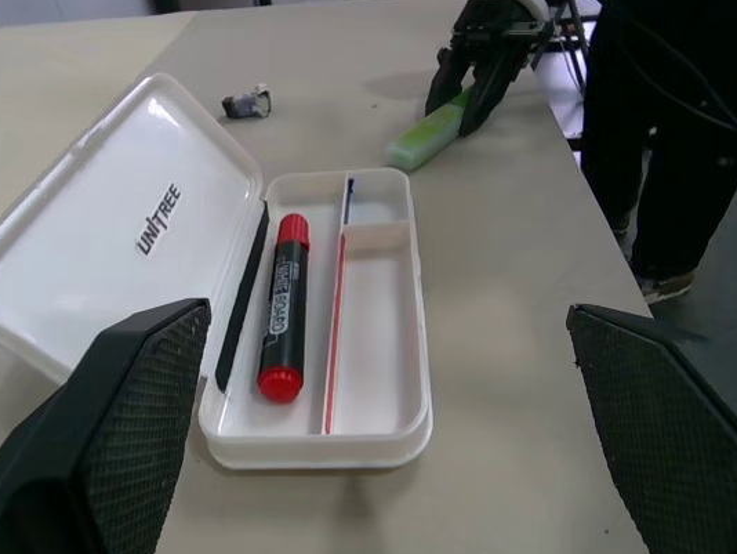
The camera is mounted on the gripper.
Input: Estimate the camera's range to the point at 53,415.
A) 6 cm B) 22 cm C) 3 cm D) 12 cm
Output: A
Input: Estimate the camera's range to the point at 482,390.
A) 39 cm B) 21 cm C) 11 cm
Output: B
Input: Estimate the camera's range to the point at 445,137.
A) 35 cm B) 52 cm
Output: A
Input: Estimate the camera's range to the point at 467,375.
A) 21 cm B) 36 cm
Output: A
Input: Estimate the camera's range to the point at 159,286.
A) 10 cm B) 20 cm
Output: B
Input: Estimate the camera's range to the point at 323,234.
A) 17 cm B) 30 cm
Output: B
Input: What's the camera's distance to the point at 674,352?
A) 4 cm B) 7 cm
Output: B
